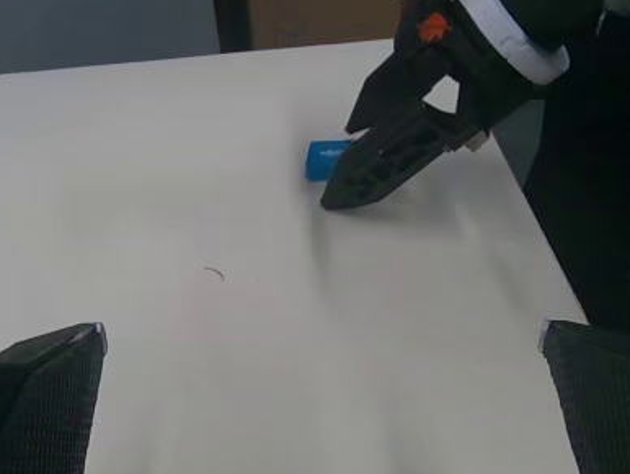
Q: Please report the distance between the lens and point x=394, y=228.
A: 30.4 centimetres
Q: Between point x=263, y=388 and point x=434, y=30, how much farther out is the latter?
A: 4.9 centimetres
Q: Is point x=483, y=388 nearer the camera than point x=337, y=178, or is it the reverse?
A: point x=483, y=388
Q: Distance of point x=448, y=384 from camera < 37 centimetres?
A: yes
